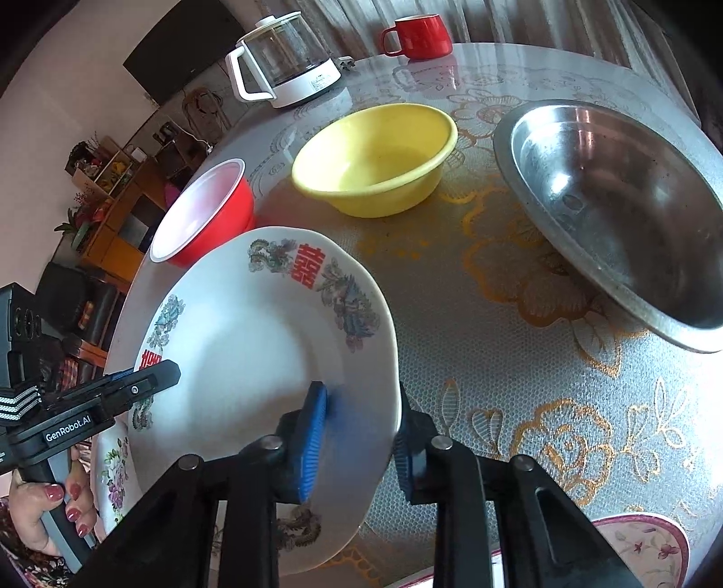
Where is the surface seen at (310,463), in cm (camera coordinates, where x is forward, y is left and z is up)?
(7.6, 1.4, -4.5)

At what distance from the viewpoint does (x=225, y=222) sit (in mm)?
182

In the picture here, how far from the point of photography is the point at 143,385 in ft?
0.444

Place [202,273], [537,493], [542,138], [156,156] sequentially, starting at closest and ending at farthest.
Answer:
[537,493] < [542,138] < [202,273] < [156,156]

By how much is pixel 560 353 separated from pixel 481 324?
0.144 feet

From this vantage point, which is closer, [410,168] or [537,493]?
[537,493]

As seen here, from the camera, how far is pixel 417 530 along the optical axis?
0.317 ft

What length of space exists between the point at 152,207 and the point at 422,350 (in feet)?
10.028

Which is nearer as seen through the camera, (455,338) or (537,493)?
(537,493)

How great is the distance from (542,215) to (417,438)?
0.091 metres

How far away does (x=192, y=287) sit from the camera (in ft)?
0.573

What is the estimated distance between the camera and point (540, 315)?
116mm

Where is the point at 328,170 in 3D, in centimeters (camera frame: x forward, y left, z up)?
(19.1, 2.1, 11.1)

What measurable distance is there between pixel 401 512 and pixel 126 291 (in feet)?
8.837

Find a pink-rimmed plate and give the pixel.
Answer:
(642,543)

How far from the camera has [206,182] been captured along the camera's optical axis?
224 millimetres

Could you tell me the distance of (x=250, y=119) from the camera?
0.438m

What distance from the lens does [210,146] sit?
163.4 cm
